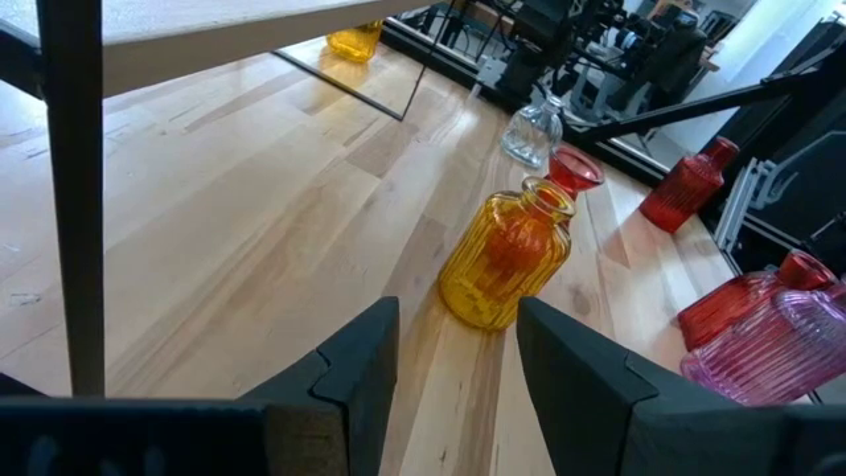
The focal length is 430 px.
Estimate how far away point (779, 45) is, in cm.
306.0
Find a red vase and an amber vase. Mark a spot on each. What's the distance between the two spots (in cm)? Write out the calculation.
Red vase: pixel (692, 183), depth ≈ 53.8 cm
Amber vase: pixel (512, 250), depth ≈ 24.9 cm
Gap in the image plane ≈ 29.8 cm
Depth gap = 53.8 - 24.9 = 28.9 cm
Straight-line distance = sqrt(gap in the image plane^2 + depth gap^2) = sqrt(29.8^2 + 28.9^2) = 41.5 cm
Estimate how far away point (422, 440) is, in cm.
20.9
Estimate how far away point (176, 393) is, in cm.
17.9
